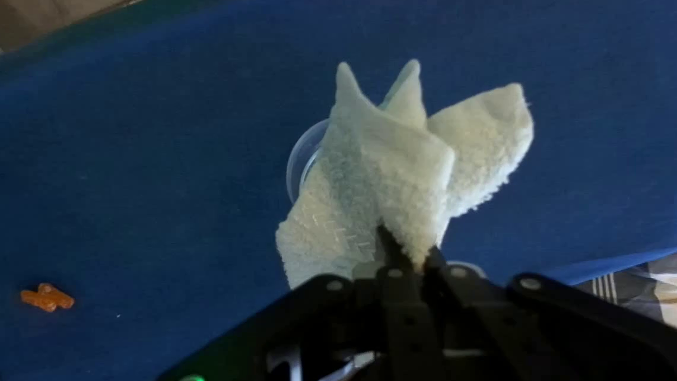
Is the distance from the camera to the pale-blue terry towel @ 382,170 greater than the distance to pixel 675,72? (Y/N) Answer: N.
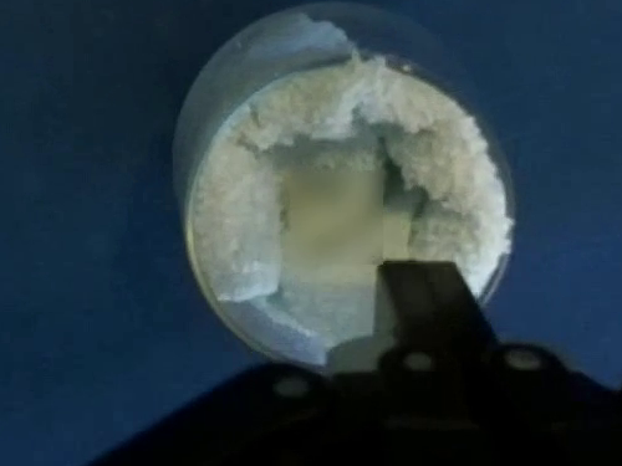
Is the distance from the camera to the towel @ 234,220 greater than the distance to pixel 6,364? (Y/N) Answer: N.
